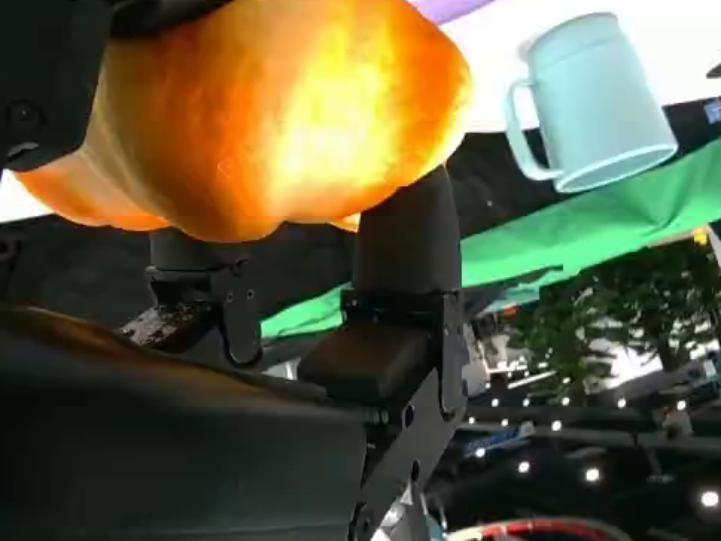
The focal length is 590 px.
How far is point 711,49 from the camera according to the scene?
0.466 metres

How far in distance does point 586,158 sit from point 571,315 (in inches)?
153.41

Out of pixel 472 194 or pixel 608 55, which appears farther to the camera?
pixel 472 194

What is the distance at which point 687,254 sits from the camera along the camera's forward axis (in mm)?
3836

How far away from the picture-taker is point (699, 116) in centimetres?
88.3

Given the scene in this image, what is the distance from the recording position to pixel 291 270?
786 millimetres

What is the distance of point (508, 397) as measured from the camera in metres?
5.384

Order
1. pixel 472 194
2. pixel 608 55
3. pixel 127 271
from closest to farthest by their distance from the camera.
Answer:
pixel 608 55, pixel 127 271, pixel 472 194

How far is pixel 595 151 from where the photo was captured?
0.353 metres

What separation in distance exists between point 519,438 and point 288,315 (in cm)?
495.2

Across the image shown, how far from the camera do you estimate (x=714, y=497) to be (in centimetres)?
393.1

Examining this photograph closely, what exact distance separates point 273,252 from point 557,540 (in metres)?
4.798

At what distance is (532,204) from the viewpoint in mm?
858

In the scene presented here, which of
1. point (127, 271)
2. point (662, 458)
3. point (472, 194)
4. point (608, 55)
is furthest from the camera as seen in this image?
point (662, 458)

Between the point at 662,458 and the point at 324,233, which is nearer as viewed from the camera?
the point at 324,233

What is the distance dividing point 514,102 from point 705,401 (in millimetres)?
5399

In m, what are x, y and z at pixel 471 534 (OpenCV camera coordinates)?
(0.962, 2.289, 5.027)

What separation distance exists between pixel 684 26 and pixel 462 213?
1.478ft

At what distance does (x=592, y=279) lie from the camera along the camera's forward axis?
3.960 metres

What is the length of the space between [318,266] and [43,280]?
0.327 meters

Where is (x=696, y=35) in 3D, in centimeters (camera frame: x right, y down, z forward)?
(25.3, -17.8, 43.0)

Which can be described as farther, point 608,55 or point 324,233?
point 324,233

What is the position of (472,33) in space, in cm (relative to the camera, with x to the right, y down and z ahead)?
(6.9, -14.5, 35.4)
